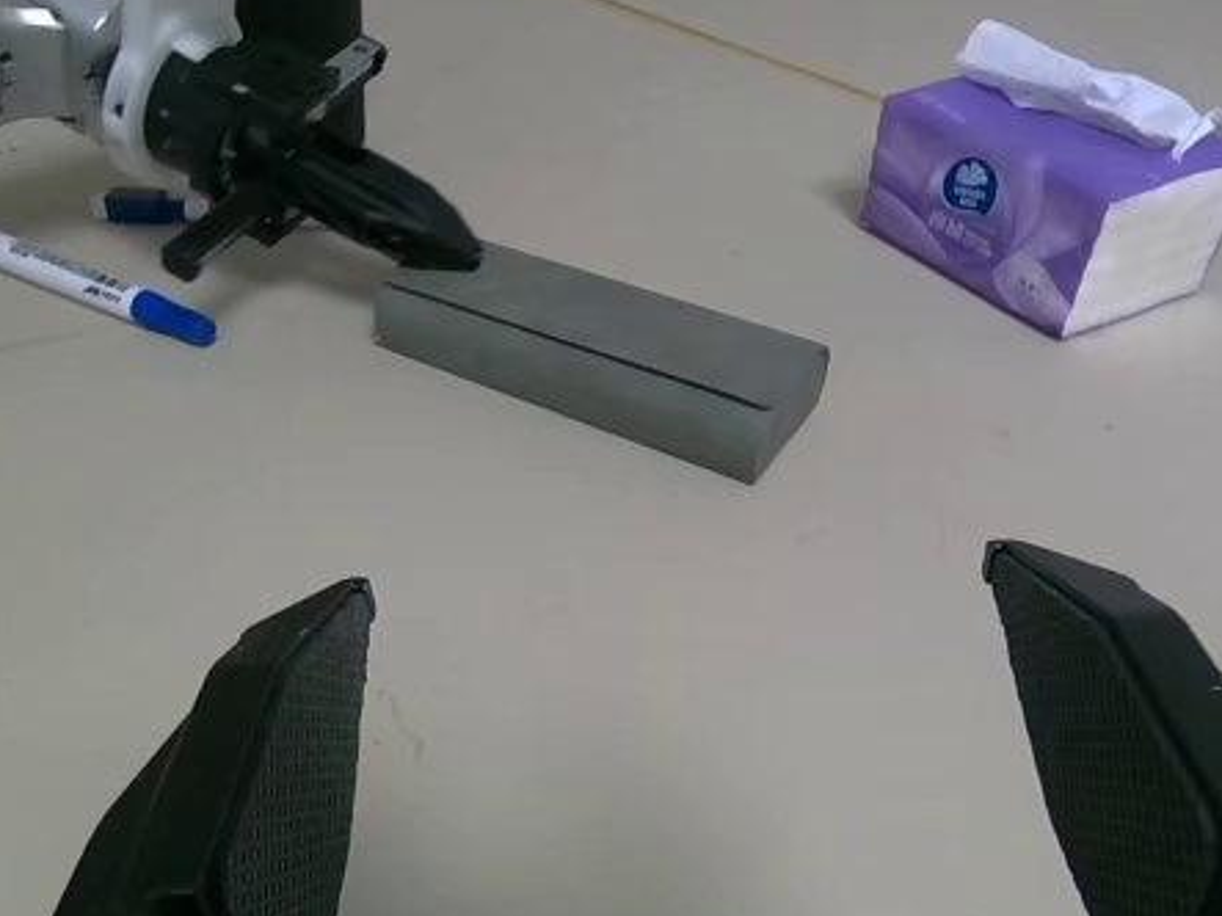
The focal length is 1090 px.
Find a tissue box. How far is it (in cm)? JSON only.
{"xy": [1068, 194], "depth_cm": 40.5}
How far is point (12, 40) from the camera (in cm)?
37.5
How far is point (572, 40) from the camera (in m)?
0.69
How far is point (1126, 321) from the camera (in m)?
0.45
